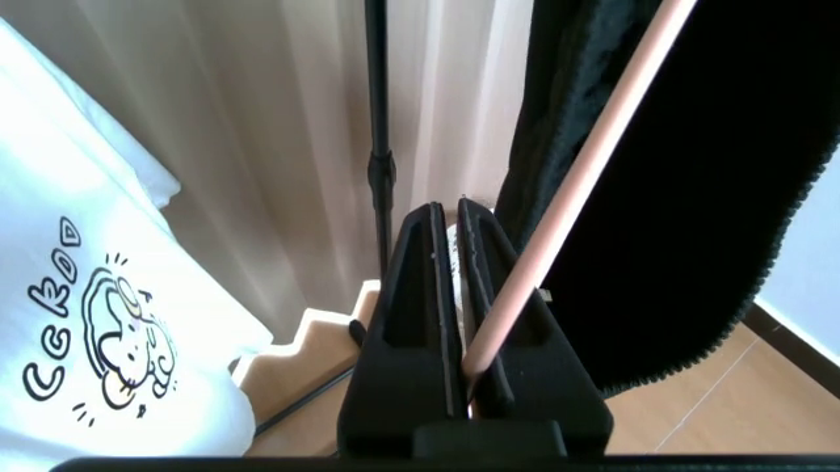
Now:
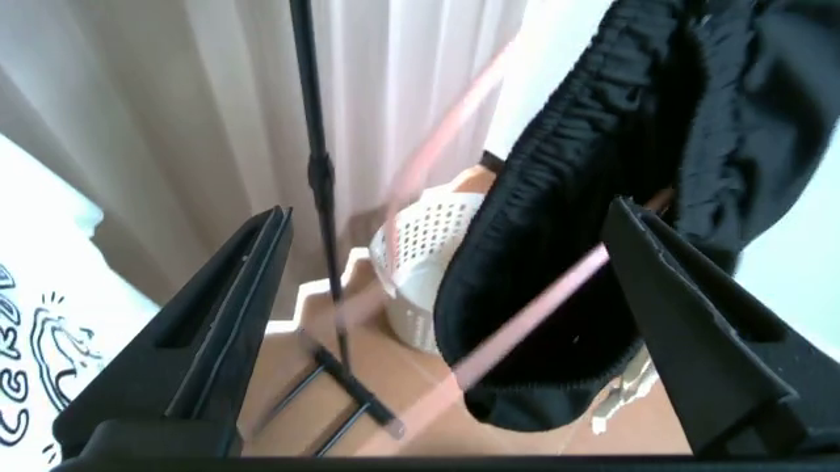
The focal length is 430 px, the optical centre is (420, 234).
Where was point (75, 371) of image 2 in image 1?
[121, 334]
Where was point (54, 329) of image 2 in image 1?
[109, 290]
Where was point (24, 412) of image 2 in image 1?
[60, 369]
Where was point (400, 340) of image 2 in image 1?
hidden
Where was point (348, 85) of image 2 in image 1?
[433, 81]
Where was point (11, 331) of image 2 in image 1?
[64, 288]
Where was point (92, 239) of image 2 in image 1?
[161, 209]
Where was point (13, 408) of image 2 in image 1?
[49, 364]
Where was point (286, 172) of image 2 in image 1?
[361, 163]
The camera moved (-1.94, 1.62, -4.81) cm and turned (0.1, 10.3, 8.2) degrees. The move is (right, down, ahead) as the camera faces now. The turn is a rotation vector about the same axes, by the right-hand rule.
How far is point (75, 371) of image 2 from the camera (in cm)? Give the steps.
Match in image 1: (121, 334)
Lens distortion: too large to triangulate
Depth by eye ~ 43.6 cm
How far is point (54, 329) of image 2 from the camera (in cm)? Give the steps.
Match in image 1: (109, 290)
Lens distortion: too large to triangulate
Depth by eye ~ 43.5 cm
